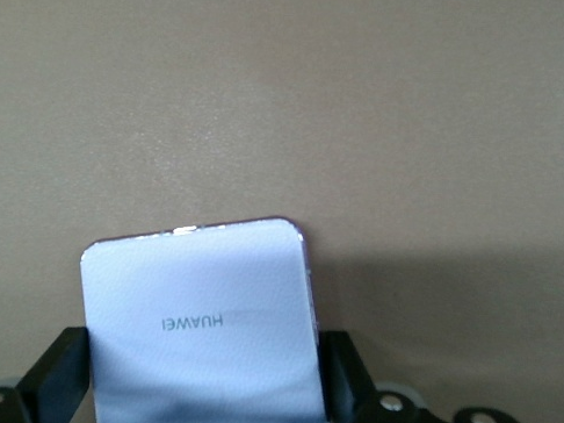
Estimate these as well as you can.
- sideways and up-down TCP shift to the phone @ [200, 316]: Left: 2mm, up: 20mm
- the phone @ [200, 316] depth value: 141mm
